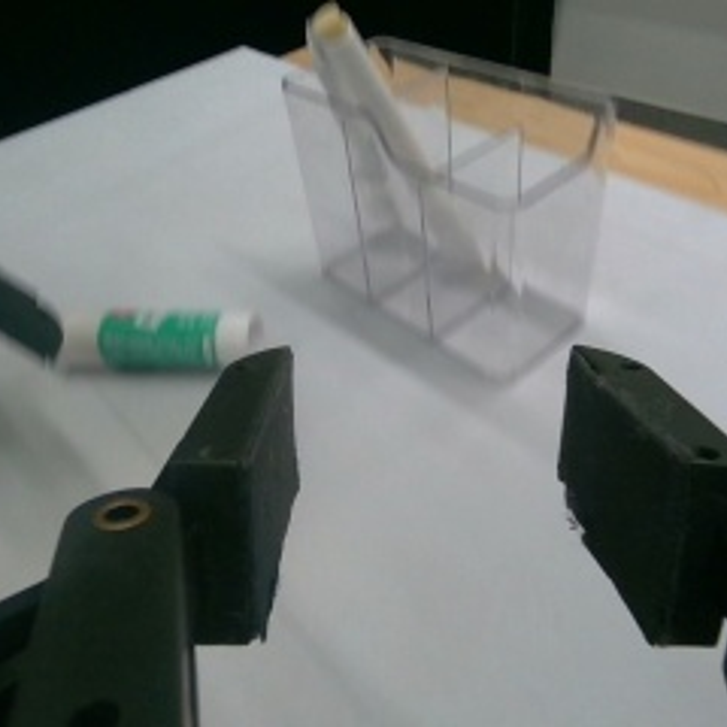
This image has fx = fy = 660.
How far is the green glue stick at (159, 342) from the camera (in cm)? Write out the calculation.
True span ≈ 2.4 cm
Opposite edges: (159, 313), (159, 368)
Span in the image = 368 - 313 = 55 px
Distance = focal length × true span / span in the image = 660 × 2.4 / 55 = 28.8 cm
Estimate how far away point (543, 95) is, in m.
0.25
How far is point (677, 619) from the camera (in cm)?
7.5
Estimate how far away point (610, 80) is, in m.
1.74
